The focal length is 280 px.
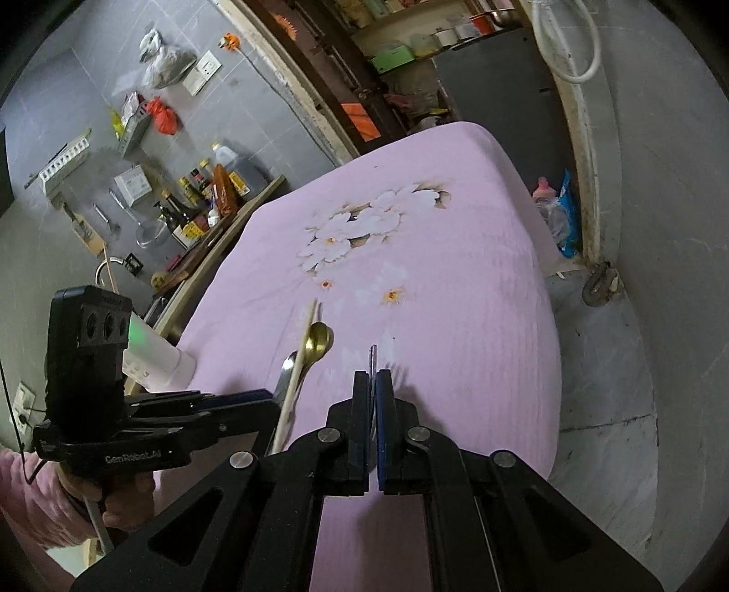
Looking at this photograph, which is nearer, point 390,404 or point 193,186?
point 390,404

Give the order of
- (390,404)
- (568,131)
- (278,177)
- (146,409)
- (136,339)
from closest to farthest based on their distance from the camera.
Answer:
(390,404) < (146,409) < (136,339) < (568,131) < (278,177)

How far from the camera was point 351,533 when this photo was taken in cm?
9.6

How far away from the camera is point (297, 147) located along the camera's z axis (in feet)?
2.524

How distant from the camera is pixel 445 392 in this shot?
0.123m

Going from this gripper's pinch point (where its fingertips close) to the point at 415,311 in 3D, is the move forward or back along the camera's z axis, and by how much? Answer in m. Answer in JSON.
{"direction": "forward", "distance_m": 0.034}

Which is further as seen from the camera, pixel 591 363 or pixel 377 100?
pixel 377 100

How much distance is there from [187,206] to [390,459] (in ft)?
3.665

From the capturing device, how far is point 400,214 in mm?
257

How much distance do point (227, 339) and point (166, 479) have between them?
169mm

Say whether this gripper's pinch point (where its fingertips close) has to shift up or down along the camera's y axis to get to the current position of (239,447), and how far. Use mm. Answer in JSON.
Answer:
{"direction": "down", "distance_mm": 62}

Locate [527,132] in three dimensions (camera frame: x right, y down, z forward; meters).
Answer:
(0.639, -0.694, 0.811)

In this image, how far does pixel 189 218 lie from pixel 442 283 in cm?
102.4

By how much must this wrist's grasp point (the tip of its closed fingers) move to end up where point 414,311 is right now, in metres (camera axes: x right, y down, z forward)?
(0.027, -0.034, 0.035)

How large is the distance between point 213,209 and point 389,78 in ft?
4.911

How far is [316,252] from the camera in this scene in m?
0.300

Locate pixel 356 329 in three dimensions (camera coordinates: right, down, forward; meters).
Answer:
(-0.007, 0.014, 0.180)

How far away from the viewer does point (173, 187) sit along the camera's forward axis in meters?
0.948

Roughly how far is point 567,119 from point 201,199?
1290 mm

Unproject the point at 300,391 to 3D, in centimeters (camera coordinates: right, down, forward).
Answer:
(-4.2, 5.4, 17.2)

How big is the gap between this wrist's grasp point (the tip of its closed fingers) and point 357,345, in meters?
0.044

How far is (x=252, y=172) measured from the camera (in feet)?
2.642

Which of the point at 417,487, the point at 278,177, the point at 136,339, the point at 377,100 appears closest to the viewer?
the point at 417,487

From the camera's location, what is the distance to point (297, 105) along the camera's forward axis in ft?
2.148

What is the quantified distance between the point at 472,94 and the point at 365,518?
1.170 metres

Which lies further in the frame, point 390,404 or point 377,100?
point 377,100

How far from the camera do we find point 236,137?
29.69 inches
